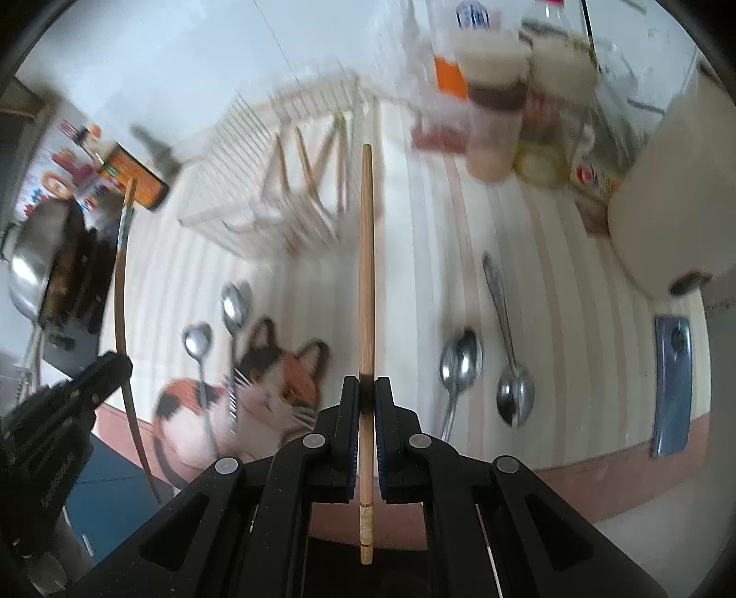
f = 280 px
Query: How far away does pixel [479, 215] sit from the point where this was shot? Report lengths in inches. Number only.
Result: 10.4
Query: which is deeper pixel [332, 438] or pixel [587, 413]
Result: pixel [587, 413]
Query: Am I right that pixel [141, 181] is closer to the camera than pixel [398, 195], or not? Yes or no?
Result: No.
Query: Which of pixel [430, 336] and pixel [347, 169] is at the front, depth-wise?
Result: pixel [430, 336]
